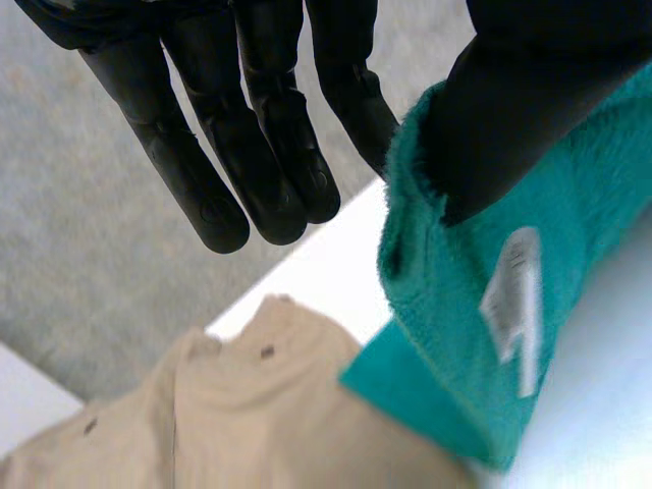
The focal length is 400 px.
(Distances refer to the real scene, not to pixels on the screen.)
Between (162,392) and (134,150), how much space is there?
0.36 meters

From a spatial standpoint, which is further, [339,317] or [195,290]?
[195,290]

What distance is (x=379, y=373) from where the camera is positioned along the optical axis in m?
0.34

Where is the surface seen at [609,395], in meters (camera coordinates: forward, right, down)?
(0.270, 0.193, 0.101)

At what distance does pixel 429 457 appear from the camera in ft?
0.94

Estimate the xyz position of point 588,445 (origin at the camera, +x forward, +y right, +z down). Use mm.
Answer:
(254, 167, 127)

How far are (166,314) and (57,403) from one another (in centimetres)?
19.3

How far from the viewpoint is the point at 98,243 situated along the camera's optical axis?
588mm

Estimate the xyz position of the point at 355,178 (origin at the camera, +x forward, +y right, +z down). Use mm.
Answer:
(748, 52, -129)

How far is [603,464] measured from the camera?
244 mm

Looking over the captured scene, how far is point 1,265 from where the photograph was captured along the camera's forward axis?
54.6cm

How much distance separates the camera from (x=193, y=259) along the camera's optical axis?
2.130ft

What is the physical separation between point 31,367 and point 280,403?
44.6 cm

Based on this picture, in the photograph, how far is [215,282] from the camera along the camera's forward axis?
672 mm

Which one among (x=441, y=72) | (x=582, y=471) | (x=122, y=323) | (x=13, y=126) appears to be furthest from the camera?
(x=441, y=72)

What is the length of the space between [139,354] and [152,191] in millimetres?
263

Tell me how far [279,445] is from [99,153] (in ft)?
1.56

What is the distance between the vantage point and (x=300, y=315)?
483mm

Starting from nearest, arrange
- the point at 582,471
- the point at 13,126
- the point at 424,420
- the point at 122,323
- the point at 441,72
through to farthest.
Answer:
the point at 582,471
the point at 424,420
the point at 13,126
the point at 122,323
the point at 441,72

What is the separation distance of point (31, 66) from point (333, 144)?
44.8cm

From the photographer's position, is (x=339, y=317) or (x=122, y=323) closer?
(x=339, y=317)

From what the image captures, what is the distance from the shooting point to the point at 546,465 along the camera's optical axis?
254mm
